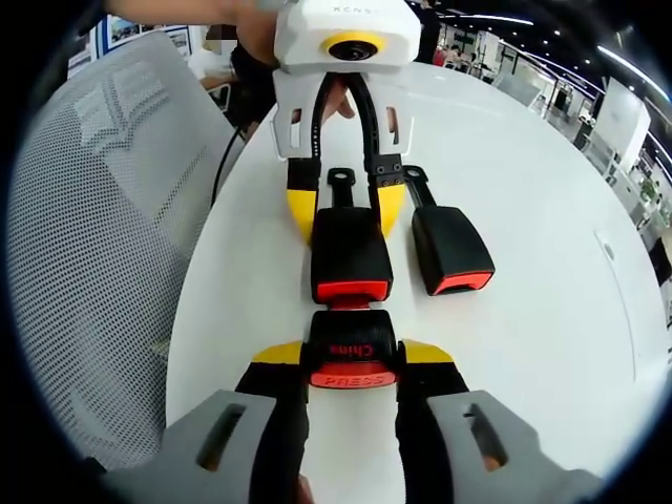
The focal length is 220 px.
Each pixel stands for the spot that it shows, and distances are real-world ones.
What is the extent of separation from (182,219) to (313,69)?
0.185 m

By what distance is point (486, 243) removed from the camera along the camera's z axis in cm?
18.4

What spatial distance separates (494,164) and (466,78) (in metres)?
0.960

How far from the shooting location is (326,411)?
4.29 inches

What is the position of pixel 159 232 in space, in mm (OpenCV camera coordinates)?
(-174, -17, 156)

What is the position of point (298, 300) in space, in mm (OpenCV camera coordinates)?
(-32, 35, 152)

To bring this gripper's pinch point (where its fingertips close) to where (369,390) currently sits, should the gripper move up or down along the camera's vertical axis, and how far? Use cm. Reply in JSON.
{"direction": "down", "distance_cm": 2.4}

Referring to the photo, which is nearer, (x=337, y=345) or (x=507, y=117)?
(x=337, y=345)

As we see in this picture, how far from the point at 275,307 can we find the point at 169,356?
100mm

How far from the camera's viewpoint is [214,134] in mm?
226

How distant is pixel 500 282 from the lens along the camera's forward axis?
16.1cm

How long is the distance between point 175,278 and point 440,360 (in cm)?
21.9

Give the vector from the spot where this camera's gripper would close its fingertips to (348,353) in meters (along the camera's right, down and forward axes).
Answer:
(-0.002, -0.010, -0.021)

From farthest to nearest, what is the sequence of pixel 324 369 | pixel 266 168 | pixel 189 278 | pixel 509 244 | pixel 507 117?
pixel 507 117 → pixel 266 168 → pixel 509 244 → pixel 189 278 → pixel 324 369

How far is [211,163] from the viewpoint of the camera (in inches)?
8.80

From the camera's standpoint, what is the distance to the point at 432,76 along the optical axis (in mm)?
611

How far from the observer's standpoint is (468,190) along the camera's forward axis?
22.2cm

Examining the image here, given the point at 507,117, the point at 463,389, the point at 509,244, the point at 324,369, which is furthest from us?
the point at 507,117

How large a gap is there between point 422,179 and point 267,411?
232 millimetres

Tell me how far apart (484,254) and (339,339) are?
0.382ft

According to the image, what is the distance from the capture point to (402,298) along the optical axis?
154 mm

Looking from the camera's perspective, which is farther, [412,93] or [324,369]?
[412,93]

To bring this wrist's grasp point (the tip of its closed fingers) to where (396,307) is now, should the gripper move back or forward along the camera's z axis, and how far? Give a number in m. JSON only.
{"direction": "forward", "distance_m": 0.025}

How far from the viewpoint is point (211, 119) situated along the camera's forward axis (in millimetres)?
216

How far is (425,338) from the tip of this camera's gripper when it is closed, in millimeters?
53

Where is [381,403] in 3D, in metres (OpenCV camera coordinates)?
(0.023, 0.094, 0.112)

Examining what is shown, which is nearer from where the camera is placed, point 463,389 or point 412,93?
point 463,389
